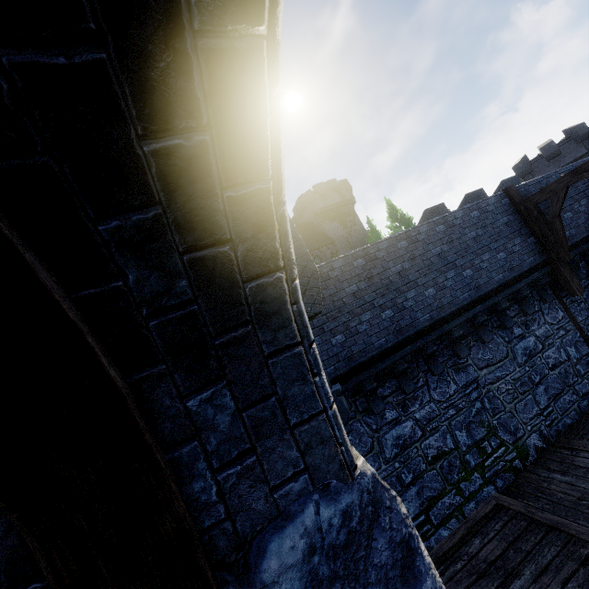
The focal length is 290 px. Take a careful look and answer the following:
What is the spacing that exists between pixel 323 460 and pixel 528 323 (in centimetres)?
1053

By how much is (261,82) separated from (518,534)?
556 centimetres

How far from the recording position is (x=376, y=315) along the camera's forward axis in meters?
7.34

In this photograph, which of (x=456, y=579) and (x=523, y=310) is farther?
(x=523, y=310)

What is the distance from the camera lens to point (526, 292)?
8.92 meters

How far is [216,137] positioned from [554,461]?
1055 cm

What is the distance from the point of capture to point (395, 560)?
124 cm

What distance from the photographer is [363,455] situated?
267 inches

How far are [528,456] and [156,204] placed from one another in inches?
417

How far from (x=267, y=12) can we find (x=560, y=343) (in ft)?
39.6

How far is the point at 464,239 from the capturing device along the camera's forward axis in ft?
28.7

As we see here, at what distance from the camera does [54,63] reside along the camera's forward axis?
54 cm

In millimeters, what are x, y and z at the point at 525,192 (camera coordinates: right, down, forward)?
(7895, -3483, 10086)

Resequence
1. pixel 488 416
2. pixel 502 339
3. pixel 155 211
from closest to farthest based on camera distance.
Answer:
pixel 155 211 < pixel 488 416 < pixel 502 339

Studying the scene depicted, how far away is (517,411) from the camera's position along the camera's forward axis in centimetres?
808

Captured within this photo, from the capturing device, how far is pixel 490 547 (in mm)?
3783

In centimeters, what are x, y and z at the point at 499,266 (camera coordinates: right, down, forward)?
(610, -84, 877)

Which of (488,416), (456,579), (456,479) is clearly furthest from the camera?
(488,416)

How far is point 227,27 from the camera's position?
0.62 meters

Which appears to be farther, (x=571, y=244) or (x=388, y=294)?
(x=571, y=244)

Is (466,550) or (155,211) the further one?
(466,550)

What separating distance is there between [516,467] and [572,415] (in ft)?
8.63

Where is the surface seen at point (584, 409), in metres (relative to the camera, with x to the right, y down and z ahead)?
(8.52, 3.36, 8.64)
